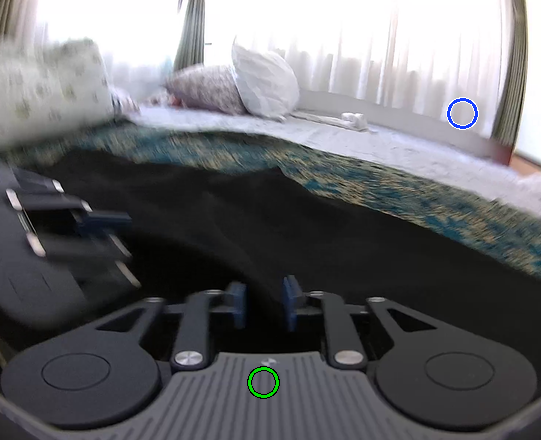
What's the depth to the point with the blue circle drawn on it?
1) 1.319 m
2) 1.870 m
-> 1) 1.319 m
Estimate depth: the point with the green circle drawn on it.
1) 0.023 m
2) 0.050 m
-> 2) 0.050 m
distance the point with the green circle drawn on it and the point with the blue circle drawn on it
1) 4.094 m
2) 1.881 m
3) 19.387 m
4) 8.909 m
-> 2) 1.881 m
